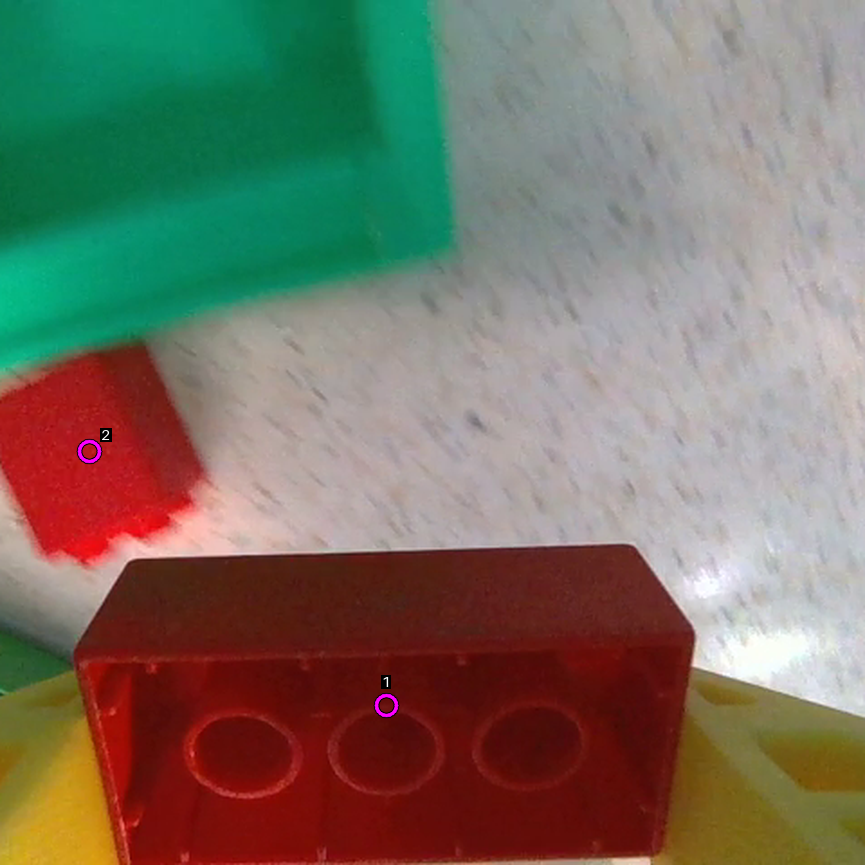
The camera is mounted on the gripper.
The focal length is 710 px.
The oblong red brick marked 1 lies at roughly 7.2 cm from the camera.
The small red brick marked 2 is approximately 4.1 cm in width.
